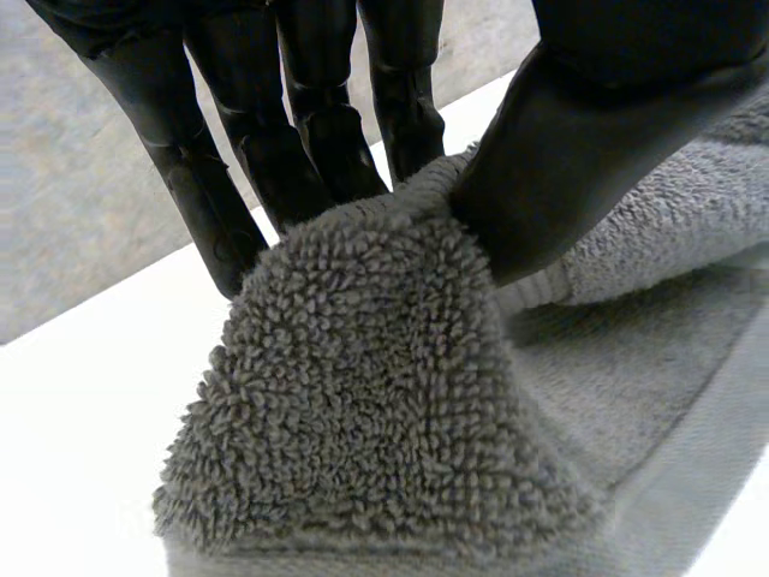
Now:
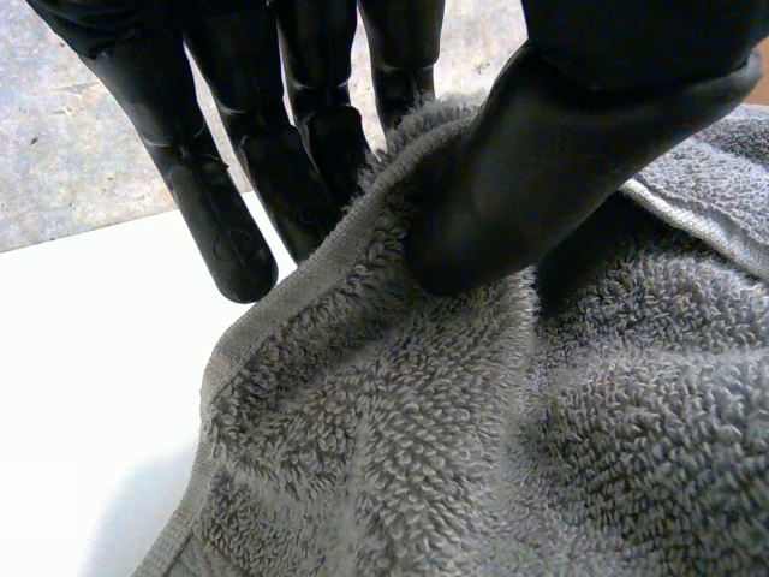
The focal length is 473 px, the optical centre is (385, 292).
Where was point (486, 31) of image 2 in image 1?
out of view
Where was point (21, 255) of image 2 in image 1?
[170, 261]
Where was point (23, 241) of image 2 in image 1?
[168, 248]
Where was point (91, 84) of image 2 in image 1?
hidden
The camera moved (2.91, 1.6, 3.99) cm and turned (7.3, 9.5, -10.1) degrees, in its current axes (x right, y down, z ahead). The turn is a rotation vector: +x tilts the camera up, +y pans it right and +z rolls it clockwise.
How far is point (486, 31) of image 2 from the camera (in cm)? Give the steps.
Match in image 1: out of view, so can't triangulate
Estimated depth ≈ 74.7 cm
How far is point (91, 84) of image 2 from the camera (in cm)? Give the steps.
Match in image 1: hidden, so can't triangulate
Estimated depth ≈ 48.1 cm
